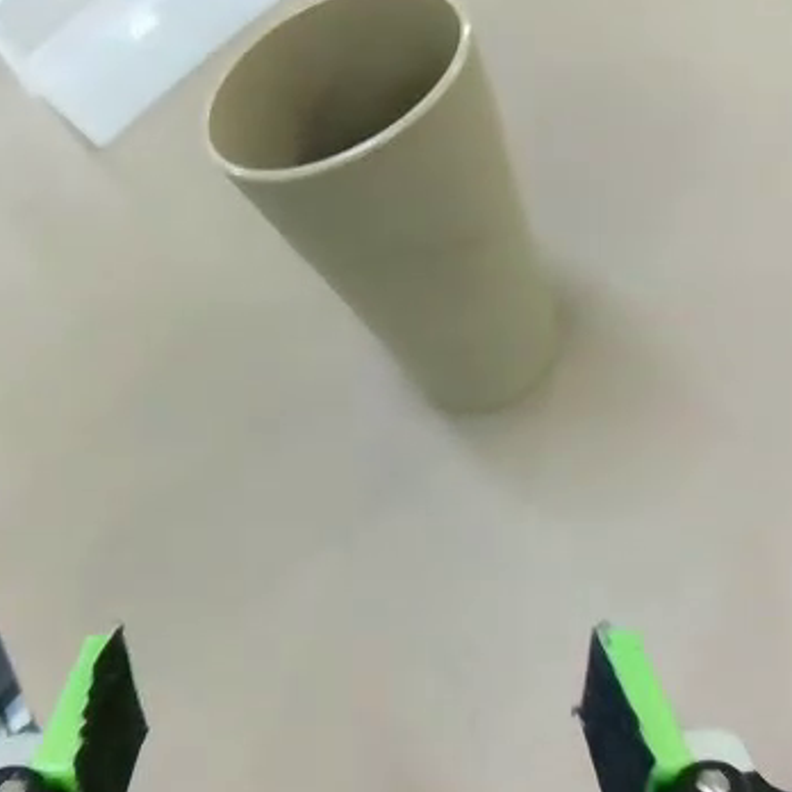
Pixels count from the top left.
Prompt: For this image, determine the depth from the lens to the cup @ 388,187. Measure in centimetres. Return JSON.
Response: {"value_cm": 21.9}

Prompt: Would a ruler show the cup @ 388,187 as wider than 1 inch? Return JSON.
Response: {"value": true}

